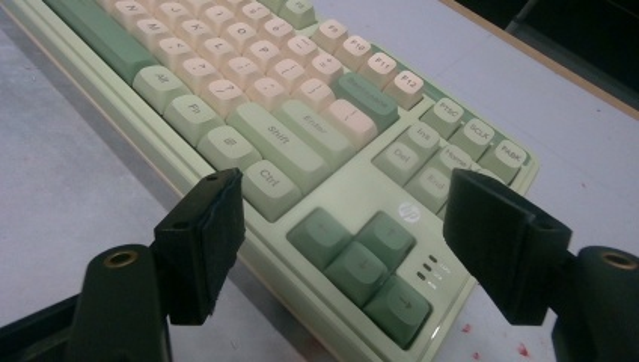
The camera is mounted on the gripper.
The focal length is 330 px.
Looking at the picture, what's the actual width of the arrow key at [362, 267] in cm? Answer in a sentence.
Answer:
The real width of the arrow key at [362, 267] is roughly 1.8cm.
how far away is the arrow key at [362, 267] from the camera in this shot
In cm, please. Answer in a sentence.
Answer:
The estimated depth of the arrow key at [362, 267] from the camera is 11.6cm.
